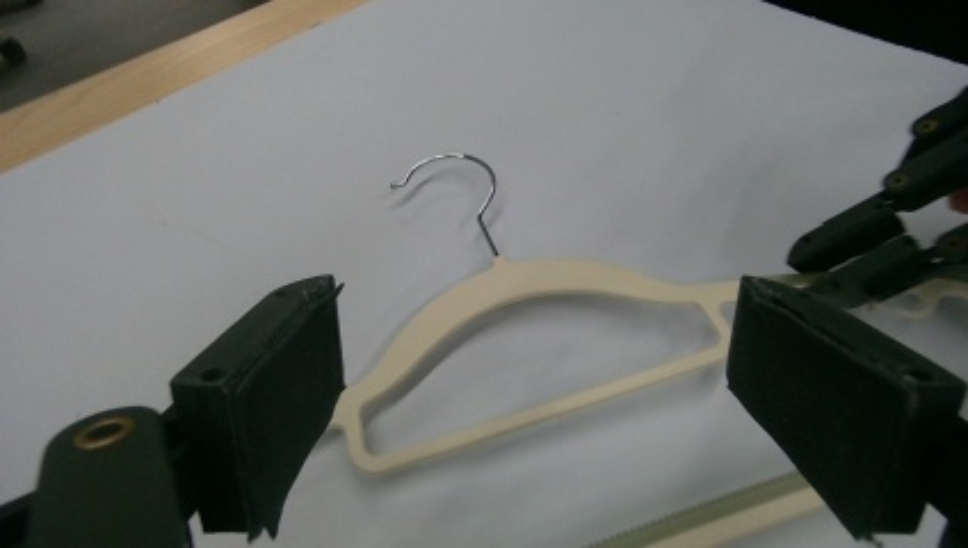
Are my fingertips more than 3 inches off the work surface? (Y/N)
Y.
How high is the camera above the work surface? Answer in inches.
7.5 inches.
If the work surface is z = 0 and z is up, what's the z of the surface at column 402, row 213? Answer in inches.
0.0 inches.
